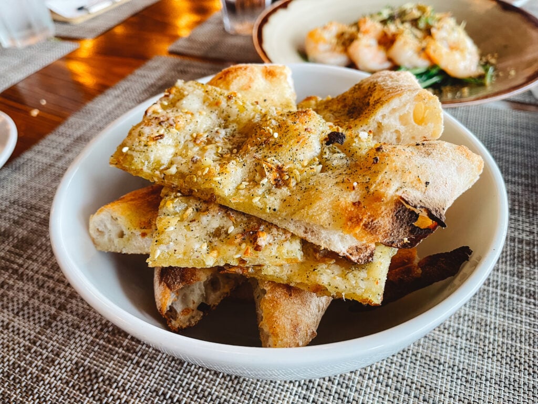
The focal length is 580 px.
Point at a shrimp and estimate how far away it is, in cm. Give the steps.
Position in the image: (453, 49)
Edges: (434, 23), (473, 76)
Size in pixels = sqrt((473 - 434)^2 + (76 - 23)^2) = 66 px
Actual size: about 4.7 cm
Depth = focal length * actual size / size in pixels = 580 * 4.7 / 66 = 41.3 cm
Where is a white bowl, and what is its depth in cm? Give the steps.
Position in the image: (238, 319)
Edges: (57, 257), (489, 270)
Size in pixels = sqrt((489 - 57)^2 + (270 - 257)^2) = 432 px
Actual size: about 18.1 cm
Depth = focal length * actual size / size in pixels = 580 * 18.1 / 432 = 24.3 cm
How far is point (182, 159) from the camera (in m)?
0.232
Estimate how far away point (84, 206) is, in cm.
26.3
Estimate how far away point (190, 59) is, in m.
0.491
